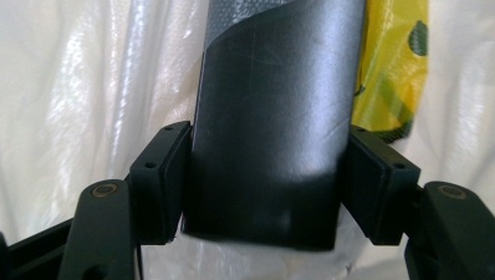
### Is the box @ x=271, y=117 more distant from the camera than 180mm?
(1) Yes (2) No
(2) No

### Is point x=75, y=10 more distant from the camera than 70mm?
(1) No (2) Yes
(2) Yes

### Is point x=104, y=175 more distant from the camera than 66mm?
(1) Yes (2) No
(1) Yes

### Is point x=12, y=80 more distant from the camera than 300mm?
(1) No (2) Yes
(1) No

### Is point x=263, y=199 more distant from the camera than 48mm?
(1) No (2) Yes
(2) Yes

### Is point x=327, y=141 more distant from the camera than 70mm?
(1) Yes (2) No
(1) Yes

